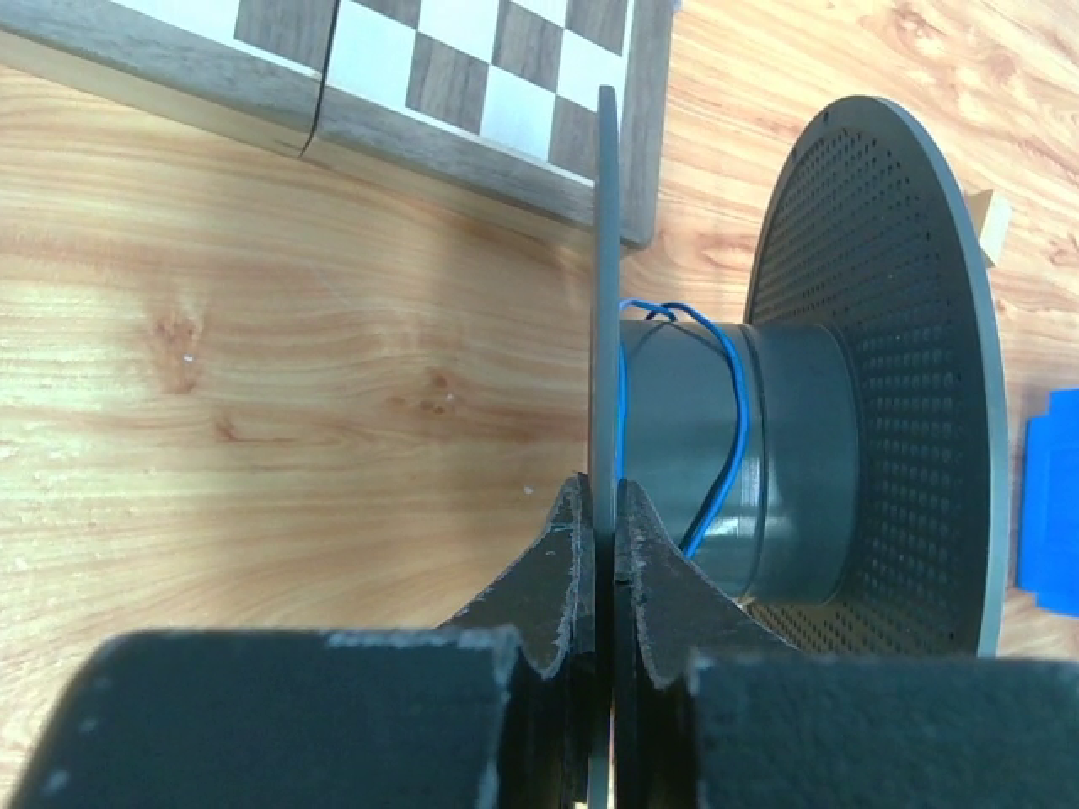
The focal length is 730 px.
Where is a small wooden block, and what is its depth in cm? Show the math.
Location: (990, 206)
Opposite edges: (984, 191), (1002, 249)
Span in pixels = √((1002 - 984)² + (249 - 191)²) = 61 px
True span ≈ 4.2 cm
Distance from the camera = focal length × true span / span in pixels = 730 × 4.2 / 61 = 50.3 cm
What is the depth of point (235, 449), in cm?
24.7
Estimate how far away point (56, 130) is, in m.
0.23
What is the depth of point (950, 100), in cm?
51.4
